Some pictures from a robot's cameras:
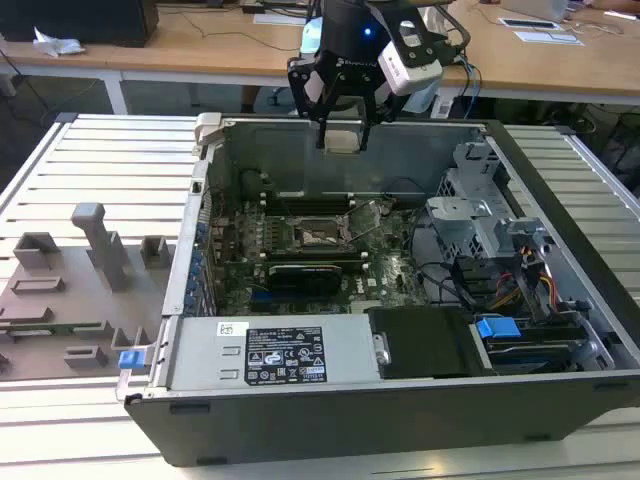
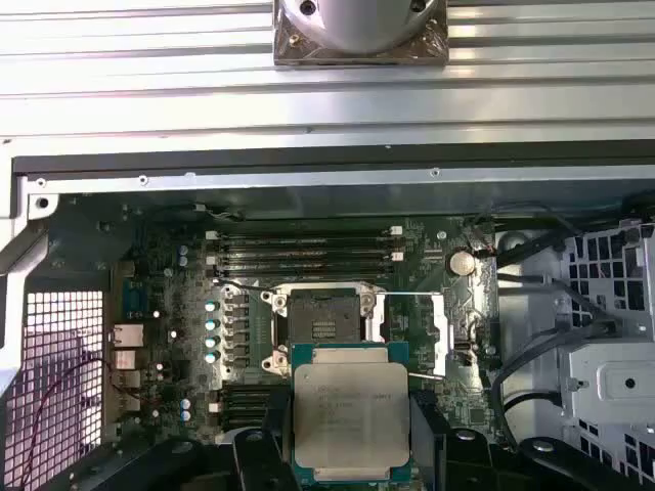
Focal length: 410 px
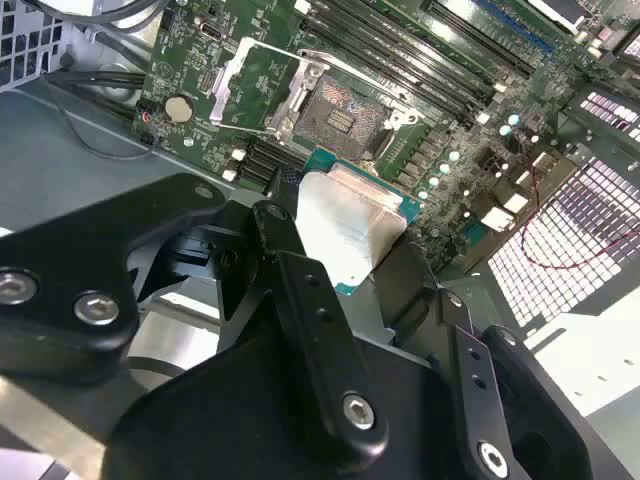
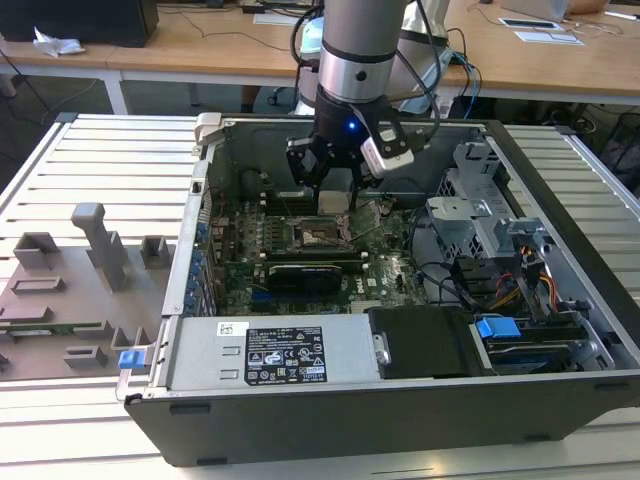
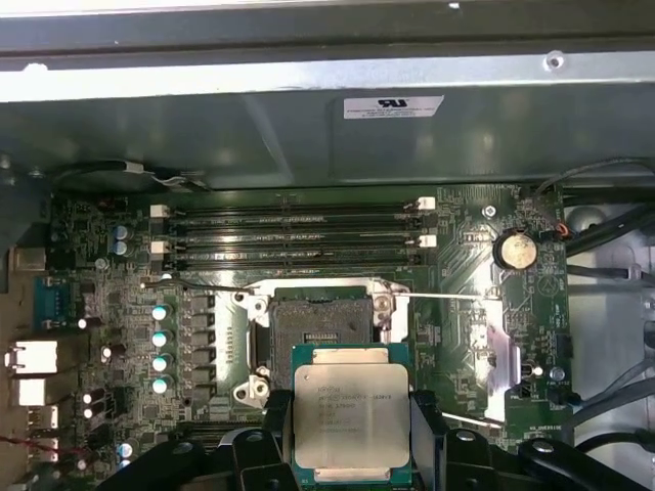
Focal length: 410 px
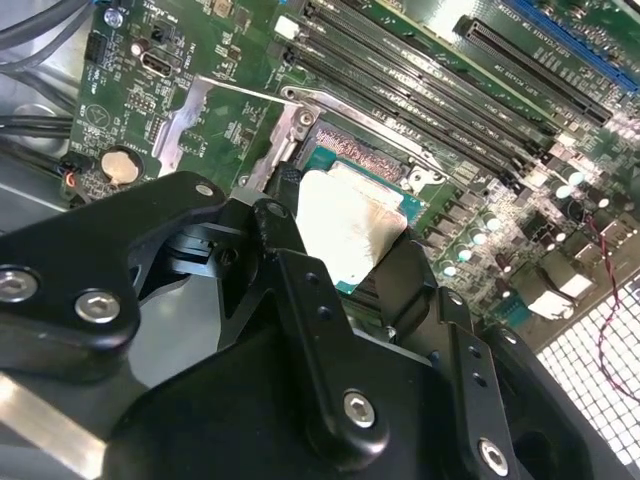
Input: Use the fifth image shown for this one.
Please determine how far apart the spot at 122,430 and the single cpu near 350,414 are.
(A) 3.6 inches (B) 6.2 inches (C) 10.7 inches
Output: B
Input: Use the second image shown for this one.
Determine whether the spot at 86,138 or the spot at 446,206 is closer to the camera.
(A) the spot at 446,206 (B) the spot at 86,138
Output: A
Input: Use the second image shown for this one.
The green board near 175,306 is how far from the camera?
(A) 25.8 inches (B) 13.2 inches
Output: B
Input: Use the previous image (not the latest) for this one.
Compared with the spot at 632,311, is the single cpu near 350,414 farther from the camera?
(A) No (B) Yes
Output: A
